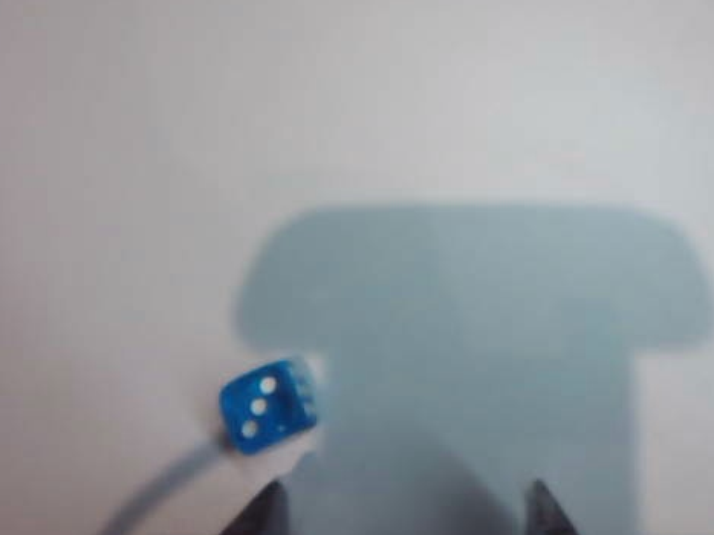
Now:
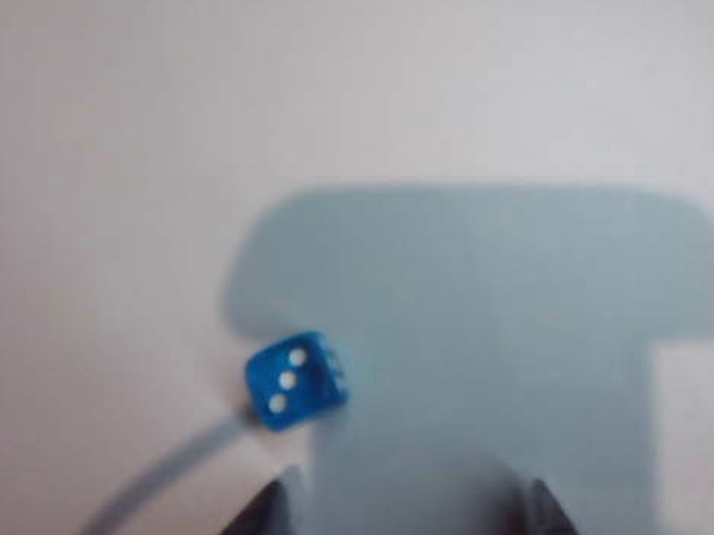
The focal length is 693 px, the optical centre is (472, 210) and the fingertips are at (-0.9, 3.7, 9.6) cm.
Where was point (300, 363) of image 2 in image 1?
[271, 390]
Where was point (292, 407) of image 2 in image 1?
[264, 431]
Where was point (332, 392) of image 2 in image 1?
[300, 416]
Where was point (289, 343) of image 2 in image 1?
[262, 371]
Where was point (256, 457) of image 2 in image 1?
[232, 480]
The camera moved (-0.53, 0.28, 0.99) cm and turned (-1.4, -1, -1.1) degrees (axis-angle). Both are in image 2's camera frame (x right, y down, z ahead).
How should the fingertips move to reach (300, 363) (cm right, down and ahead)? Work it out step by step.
Same point in image 1: (271, 390)
Lens distortion: small
With the camera's turn undone = (271, 390) rotated by (1.4, 1, 1.1) degrees = (282, 367)
Parallax in x = 282 - 300 = -18 px
Pixels from centre = 282 - 472 = -190 px
Depth = (focal length * move right - pixels from centre * move ahead) / parallax = (693 * (-0.53) - (-190) * 0.99) / (-18) = (-367.29 - (-188.1)) / (-18) = -179.19 / (-18) = 10.0 cm
Right of the camera = (x - centre x) * depth / focal length = (300 - 472) * 10.0 / 693 = -2.5 cm
Down from the camera = (y - centre y) * depth / focal length = (363 - 210) * 10.0 / 693 = 2.2 cm
From the fingertips = (right, down, depth) - fingertips = (-2.5, 2.2, 10.0) - (-0.9, 3.7, 9.6) = (-1.6, -1.5, 0.4) cm
If I closed now, would that point be between the fingertips? maybe
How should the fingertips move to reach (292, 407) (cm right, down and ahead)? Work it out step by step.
Same point in image 1: (264, 431)
Lens distortion: small
With the camera's turn undone = (264, 431) rotated by (1.4, 1, 1.1) degrees = (275, 408)
Parallax in x = 275 - 292 = -17 px
Pixels from centre = 275 - 472 = -197 px
Depth = (focal length * move right - pixels from centre * move ahead) / parallax = (693 * (-0.53) - (-197) * 0.99) / (-17) = (-367.29 - (-195.03)) / (-17) = -172.26 / (-17) = 10.1 cm
Right of the camera = (x - centre x) * depth / focal length = (292 - 472) * 10.1 / 693 = -2.6 cm
Down from the camera = (y - centre y) * depth / focal length = (407 - 210) * 10.1 / 693 = 2.9 cm
From the fingertips = (right, down, depth) - fingertips = (-2.6, 2.9, 10.1) - (-0.9, 3.7, 9.6) = (-1.7, -0.8, 0.5) cm
If I closed now, would that point be between the fingertips? maybe
